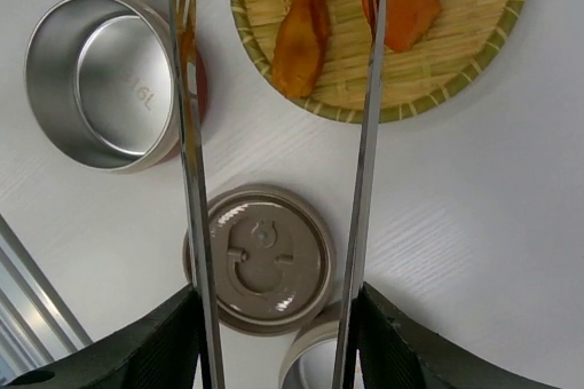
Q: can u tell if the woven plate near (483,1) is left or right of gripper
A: right
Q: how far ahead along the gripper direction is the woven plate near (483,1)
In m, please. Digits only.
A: 0.19
